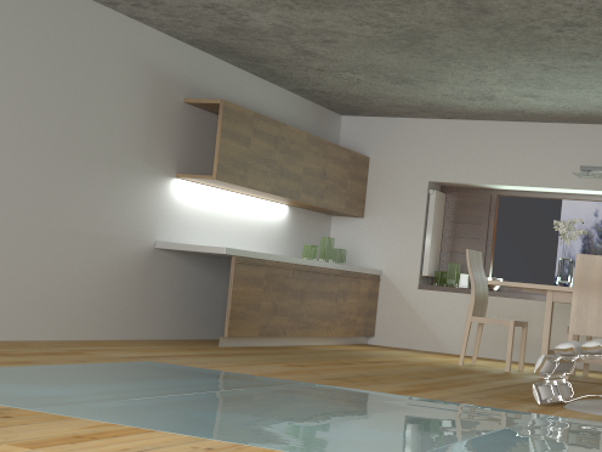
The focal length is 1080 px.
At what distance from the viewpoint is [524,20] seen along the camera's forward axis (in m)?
7.08

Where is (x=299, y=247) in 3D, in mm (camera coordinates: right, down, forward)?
(-14, 222, 11154)

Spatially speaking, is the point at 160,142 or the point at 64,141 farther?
the point at 160,142

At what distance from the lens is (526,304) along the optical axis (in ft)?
35.3

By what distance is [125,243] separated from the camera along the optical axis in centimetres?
850

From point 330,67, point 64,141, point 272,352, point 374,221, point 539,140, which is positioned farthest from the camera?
point 374,221

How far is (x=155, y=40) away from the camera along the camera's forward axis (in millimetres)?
8699

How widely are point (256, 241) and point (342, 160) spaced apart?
1.38 m

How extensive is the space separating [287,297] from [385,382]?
2878mm

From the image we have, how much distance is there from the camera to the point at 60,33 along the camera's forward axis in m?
7.69

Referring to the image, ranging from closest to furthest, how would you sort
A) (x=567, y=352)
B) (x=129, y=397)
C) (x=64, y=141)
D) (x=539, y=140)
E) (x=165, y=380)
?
(x=129, y=397)
(x=165, y=380)
(x=567, y=352)
(x=64, y=141)
(x=539, y=140)

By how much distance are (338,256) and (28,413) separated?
6.89m

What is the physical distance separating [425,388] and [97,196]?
9.84 ft

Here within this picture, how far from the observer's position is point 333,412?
4889mm

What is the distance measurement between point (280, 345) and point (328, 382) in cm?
328

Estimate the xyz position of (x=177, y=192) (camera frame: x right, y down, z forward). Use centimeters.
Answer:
(-101, -27, 910)

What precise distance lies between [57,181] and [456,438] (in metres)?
4.28

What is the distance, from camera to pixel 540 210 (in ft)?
36.8

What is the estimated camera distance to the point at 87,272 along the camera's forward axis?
8110 mm

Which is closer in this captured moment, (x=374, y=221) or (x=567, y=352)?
(x=567, y=352)

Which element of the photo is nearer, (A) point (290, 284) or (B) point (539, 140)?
(A) point (290, 284)

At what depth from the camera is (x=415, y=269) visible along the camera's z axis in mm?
11324

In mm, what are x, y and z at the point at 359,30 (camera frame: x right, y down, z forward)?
(435, -1419, 7932)
